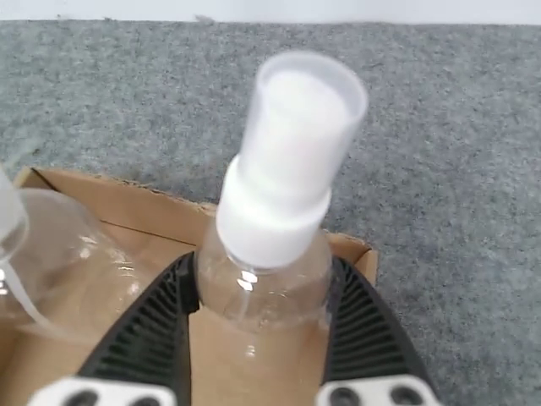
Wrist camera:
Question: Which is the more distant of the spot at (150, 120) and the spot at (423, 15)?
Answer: the spot at (423, 15)

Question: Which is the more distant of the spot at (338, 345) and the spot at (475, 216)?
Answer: the spot at (475, 216)

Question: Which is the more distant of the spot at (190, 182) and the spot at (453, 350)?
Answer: the spot at (190, 182)

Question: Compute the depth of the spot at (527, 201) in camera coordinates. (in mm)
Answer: 242 millimeters

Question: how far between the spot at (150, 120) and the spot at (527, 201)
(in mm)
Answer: 260 millimeters

